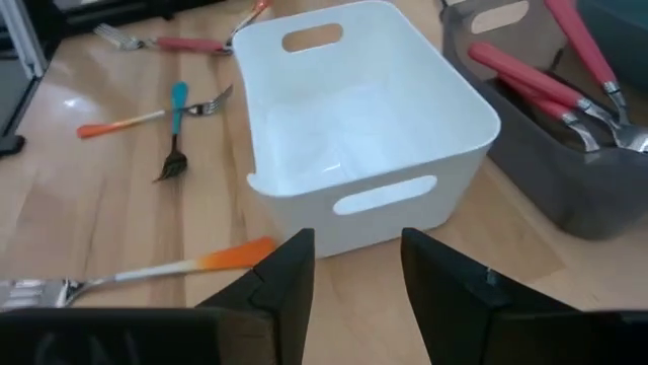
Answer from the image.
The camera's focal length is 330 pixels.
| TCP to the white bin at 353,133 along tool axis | 193 mm |
